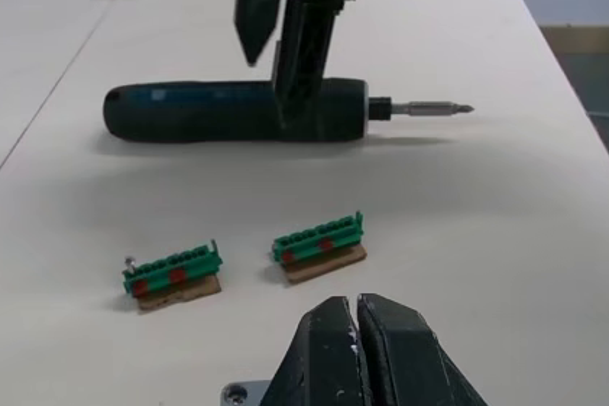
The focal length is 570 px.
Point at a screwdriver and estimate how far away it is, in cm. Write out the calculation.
Location: (155, 111)
Edge pixels: (103, 111), (472, 108)
Size in pixels = √((472 - 103)² + (111 - 108)²) = 369 px
Real size ≈ 21.9 cm
Distance = focal length × real size / size in pixels = 570 × 21.9 / 369 = 33.8 cm
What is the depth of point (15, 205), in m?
0.310
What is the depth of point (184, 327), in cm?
24.6
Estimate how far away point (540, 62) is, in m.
0.381
